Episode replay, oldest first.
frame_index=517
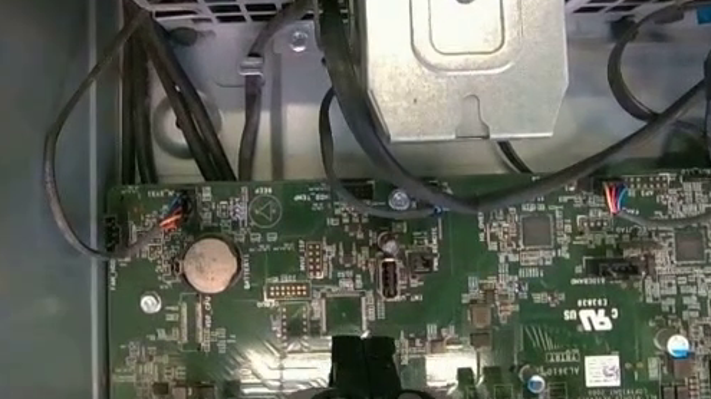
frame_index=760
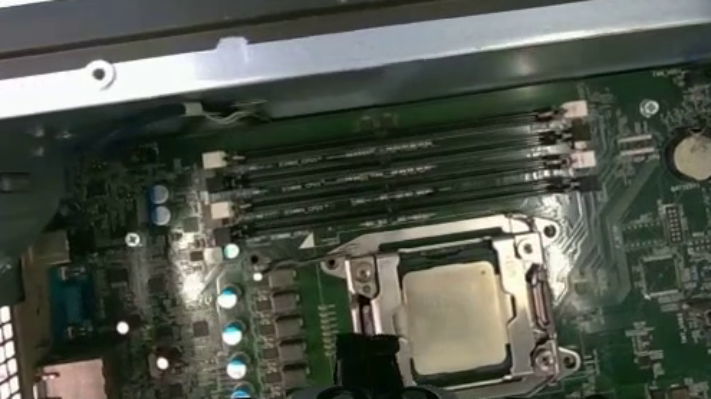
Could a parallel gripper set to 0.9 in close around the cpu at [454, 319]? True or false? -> false
